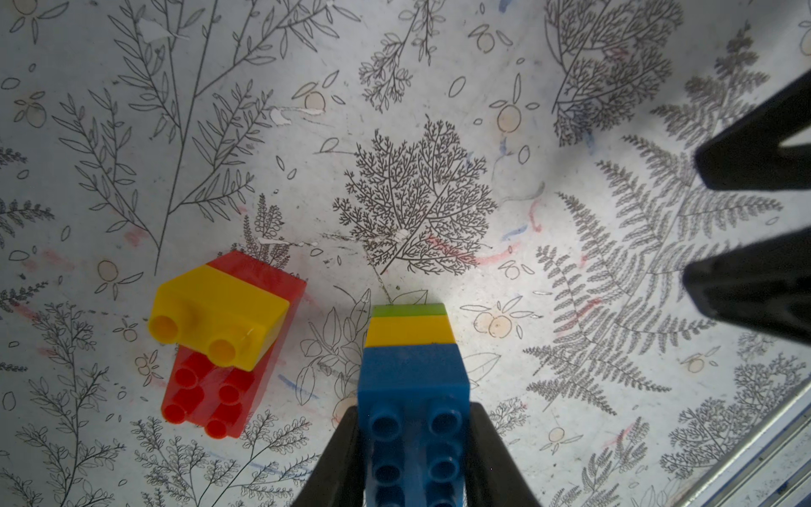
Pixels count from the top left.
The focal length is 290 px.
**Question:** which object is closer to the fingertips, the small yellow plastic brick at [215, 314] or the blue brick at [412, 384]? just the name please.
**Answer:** The blue brick.

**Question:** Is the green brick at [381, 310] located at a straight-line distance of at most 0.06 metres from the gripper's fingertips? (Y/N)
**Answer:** Y.

